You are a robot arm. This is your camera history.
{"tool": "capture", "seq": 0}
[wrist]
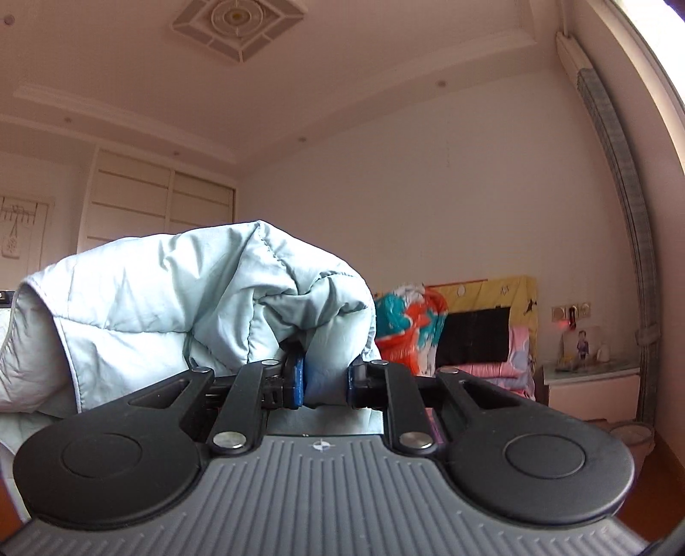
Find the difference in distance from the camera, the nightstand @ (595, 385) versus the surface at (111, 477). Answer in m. 0.98 metres more distance.
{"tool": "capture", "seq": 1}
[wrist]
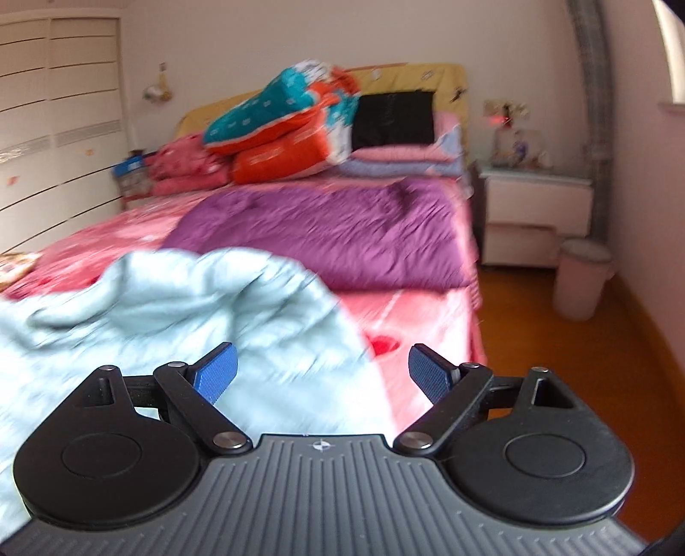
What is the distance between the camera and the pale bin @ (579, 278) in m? I'd estimate 0.89 metres.
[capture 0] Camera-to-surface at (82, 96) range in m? 1.70 metres, roughly.
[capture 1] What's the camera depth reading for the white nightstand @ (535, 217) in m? It's 1.13 metres away.
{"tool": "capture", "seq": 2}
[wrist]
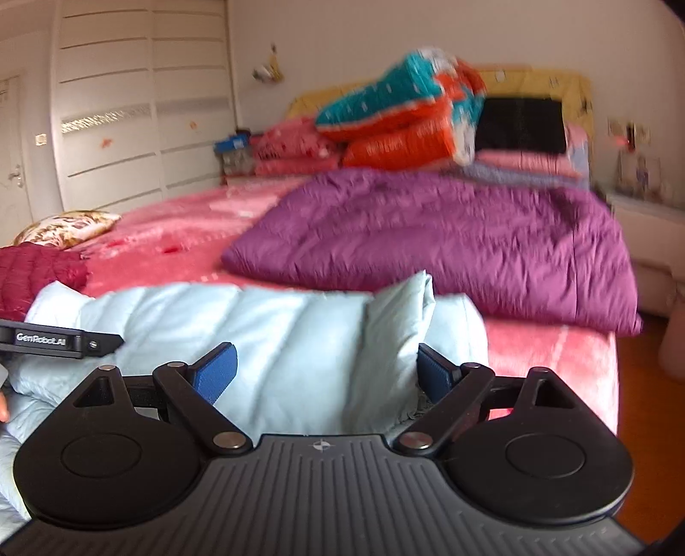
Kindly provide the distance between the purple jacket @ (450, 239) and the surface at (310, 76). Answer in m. I get 2.14 metres.
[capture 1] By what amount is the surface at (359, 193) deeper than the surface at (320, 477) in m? 0.55 metres, approximately.
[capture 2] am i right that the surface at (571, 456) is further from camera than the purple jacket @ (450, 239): No.
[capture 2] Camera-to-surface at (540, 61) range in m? About 1.03 metres.
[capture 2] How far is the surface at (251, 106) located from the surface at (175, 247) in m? It comes to 2.33 metres.
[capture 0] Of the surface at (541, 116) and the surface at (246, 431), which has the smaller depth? It's the surface at (246, 431).
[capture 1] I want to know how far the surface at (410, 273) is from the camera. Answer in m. It's about 0.42 metres away.
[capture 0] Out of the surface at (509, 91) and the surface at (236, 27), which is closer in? The surface at (236, 27) is closer to the camera.
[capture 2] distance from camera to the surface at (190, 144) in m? Close to 2.35 metres.
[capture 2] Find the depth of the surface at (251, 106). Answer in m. It's about 2.42 metres away.
